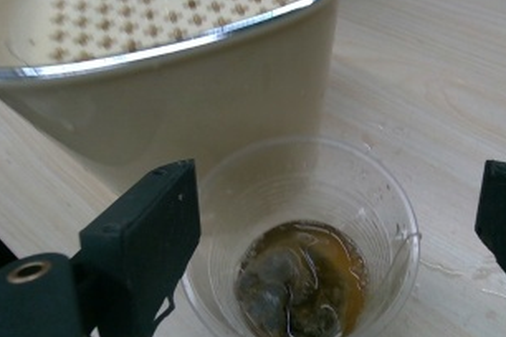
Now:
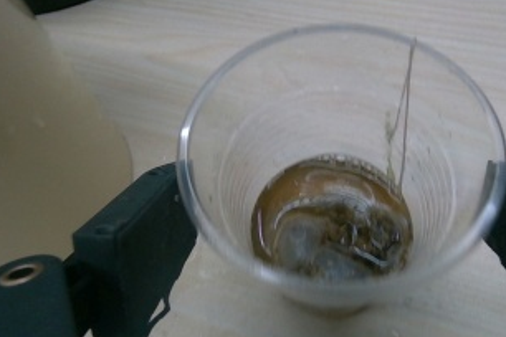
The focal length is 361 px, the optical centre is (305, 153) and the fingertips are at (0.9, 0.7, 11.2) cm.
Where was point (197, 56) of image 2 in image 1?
[374, 66]
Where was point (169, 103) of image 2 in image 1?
[349, 97]
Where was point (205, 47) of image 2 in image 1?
[381, 59]
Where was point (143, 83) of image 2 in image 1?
[330, 77]
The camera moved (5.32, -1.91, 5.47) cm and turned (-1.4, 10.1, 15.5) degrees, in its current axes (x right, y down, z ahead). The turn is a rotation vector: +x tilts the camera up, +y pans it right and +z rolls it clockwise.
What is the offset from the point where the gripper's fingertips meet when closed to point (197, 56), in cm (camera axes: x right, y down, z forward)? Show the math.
Match in image 1: (374, 66)
Lens distortion: small
With the camera's turn undone = (374, 66) rotated by (1.4, -10.1, -15.5) degrees = (284, 51)
Parallax in x = 284 - 197 = 87 px
Pixels from centre = 284 - 305 = -21 px
Depth = (focal length * move right - pixels from centre * move ahead) / parallax = (361 * 5.32 - (-21) * 5.47) / 87 = (1920.52 - (-114.87)) / 87 = 2035.39 / 87 = 23.4 cm
Right of the camera = (x - centre x) * depth / focal length = (197 - 305) * 23.4 / 361 = -7.0 cm
Down from the camera = (y - centre y) * depth / focal length = (56 - 153) * 23.4 / 361 = -6.3 cm
Offset = (right, down, depth) - fingertips = (-7.0, -6.3, 23.4) - (0.9, 0.7, 11.2) = (-7.9, -7.0, 12.2) cm
Is that point where the fingertips would close? no
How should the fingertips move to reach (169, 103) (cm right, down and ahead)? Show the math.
Match in image 1: (349, 97)
Lens distortion: small
With the camera's turn undone = (349, 97) rotated by (1.4, -10.1, -15.5) degrees = (268, 87)
Parallax in x = 268 - 169 = 99 px
Pixels from centre = 268 - 305 = -37 px
Depth = (focal length * move right - pixels from centre * move ahead) / parallax = (361 * 5.32 - (-37) * 5.47) / 99 = (1920.52 - (-202.39)) / 99 = 2122.91 / 99 = 21.4 cm
Right of the camera = (x - centre x) * depth / focal length = (169 - 305) * 21.4 / 361 = -8.1 cm
Down from the camera = (y - centre y) * depth / focal length = (103 - 153) * 21.4 / 361 = -3.0 cm
Offset = (right, down, depth) - fingertips = (-8.1, -3.0, 21.4) - (0.9, 0.7, 11.2) = (-9.0, -3.7, 10.2) cm
Is that point where the fingertips would close? no
